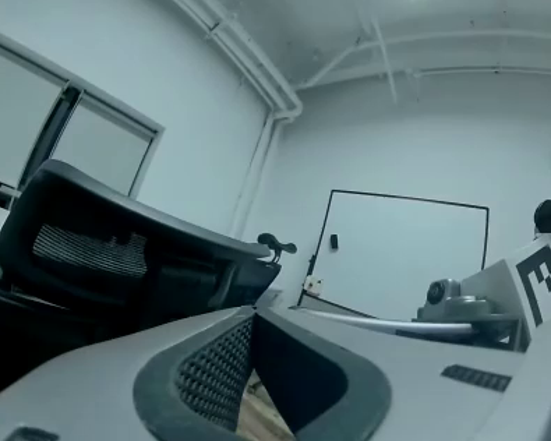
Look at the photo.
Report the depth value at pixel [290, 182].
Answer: Maybe 2.34 metres.
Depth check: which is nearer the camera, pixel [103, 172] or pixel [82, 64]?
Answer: It's pixel [82, 64].
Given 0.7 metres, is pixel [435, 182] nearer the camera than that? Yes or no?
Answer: no
